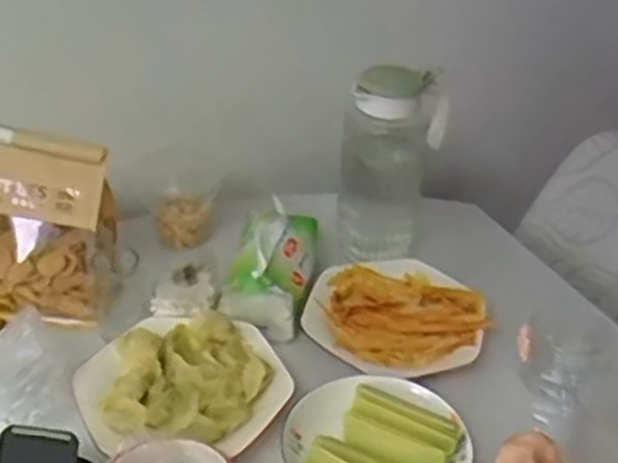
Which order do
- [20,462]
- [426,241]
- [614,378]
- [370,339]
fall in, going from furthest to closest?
[426,241] → [370,339] → [614,378] → [20,462]

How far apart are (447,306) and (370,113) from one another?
0.247m

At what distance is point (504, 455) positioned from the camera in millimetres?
767

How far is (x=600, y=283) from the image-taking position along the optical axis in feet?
3.739

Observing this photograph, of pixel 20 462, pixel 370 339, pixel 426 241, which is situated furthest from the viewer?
pixel 426 241

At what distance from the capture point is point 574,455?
78.1 centimetres

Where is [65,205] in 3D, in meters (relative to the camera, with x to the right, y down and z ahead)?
(-0.261, -0.027, 0.923)

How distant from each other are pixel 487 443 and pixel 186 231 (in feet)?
1.624

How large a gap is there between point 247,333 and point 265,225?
0.150m

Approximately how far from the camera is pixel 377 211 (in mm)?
1135

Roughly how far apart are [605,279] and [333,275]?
39.5 cm

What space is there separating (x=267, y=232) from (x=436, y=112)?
0.271 m

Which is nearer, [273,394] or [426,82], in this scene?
[273,394]

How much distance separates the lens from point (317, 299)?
39.41 inches

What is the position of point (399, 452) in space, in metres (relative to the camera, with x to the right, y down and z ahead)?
(0.086, 0.211, 0.788)

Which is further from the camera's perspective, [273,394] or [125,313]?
[125,313]

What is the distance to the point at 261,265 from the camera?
956 mm

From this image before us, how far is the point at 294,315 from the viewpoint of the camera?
952mm

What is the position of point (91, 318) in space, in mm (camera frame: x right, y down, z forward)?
(-250, 101, 981)

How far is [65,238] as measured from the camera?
37.44 inches

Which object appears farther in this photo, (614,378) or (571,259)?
(571,259)

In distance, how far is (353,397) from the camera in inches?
33.39

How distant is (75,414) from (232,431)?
15.5cm
